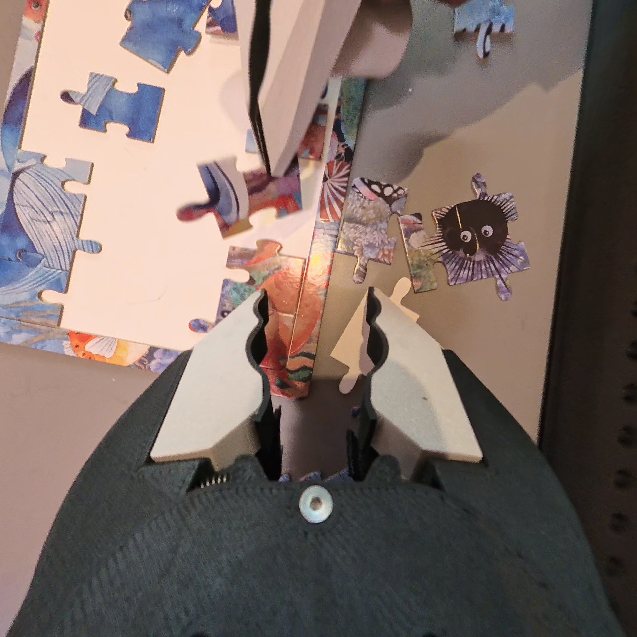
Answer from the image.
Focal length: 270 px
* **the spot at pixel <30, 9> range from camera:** 16.6 cm
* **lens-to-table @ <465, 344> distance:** 15.8 cm
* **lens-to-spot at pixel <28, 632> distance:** 3.9 cm
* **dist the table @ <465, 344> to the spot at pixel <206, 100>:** 21.5 cm
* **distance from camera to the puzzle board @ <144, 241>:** 16.4 cm
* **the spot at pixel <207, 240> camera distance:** 16.2 cm
